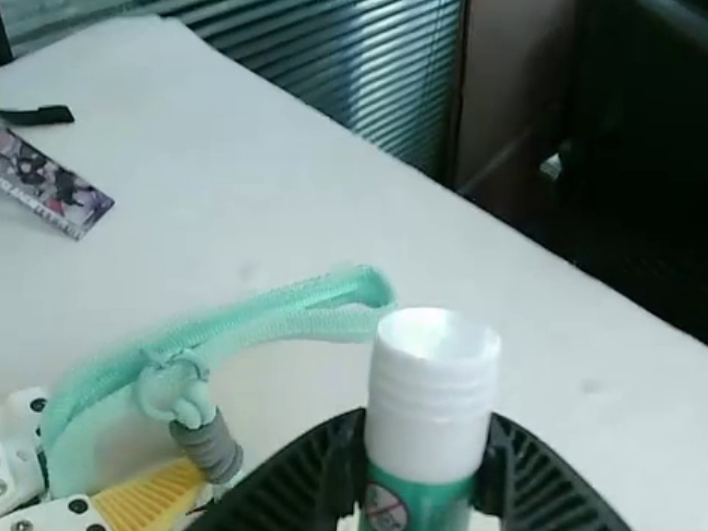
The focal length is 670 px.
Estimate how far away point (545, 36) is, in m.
1.310
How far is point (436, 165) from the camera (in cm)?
134.1
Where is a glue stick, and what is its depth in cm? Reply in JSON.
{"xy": [433, 379], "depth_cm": 11.6}
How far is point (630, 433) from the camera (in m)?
0.487
